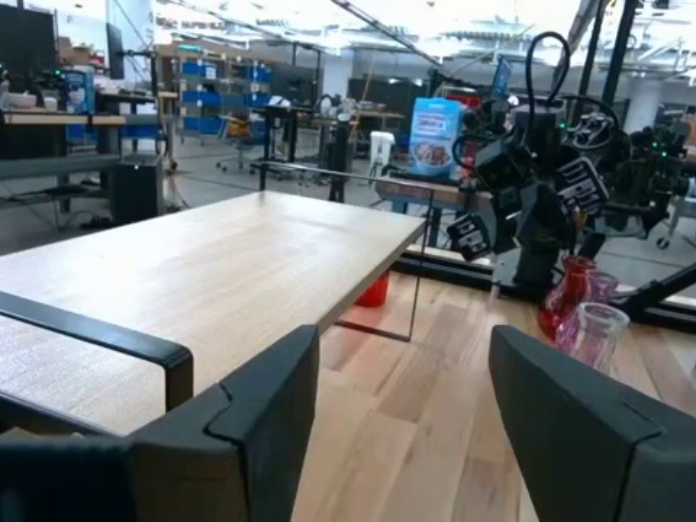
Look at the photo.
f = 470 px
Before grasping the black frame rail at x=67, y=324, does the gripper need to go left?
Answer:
yep
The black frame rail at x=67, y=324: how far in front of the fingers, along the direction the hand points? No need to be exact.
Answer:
30 millimetres
